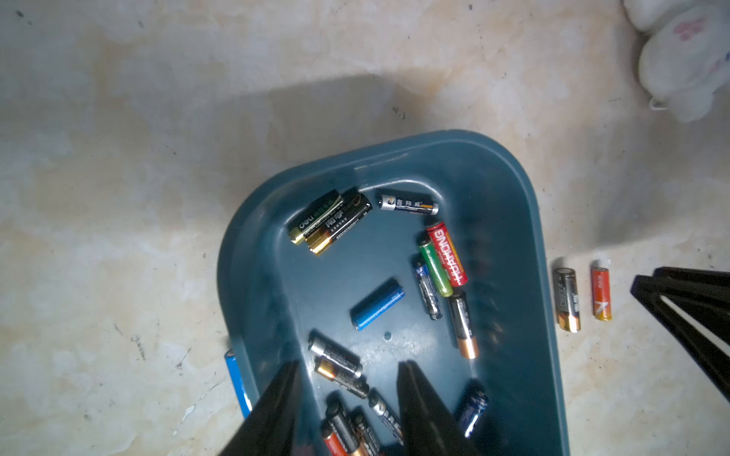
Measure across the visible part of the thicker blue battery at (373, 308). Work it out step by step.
Real size ≈ 4.3 cm
Opposite edges: (353, 325), (401, 287)
Size in pixels = √((401 − 353)² + (325 − 287)²) = 61 px
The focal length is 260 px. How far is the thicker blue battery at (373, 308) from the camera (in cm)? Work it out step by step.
Distance from the camera = focal length × real size / size in pixels = 260 × 4.3 / 61 = 18.3 cm
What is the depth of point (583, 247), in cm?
21.9
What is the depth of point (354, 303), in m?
0.19
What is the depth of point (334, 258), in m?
0.18
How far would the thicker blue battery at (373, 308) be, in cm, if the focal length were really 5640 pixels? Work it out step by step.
Distance from the camera = focal length × real size / size in pixels = 5640 × 4.3 / 61 = 397.6 cm
